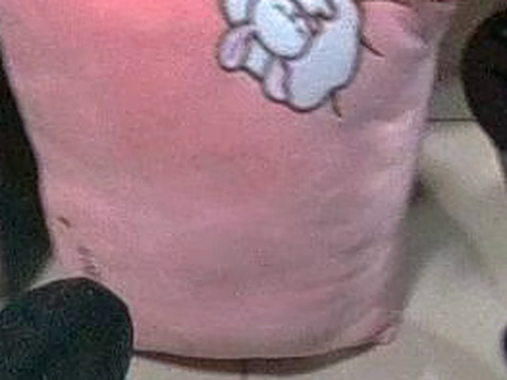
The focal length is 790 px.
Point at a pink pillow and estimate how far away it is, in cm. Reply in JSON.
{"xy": [220, 72], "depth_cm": 39.6}
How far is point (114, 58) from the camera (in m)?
0.40
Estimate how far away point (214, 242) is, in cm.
47.5
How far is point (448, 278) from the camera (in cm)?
70.2
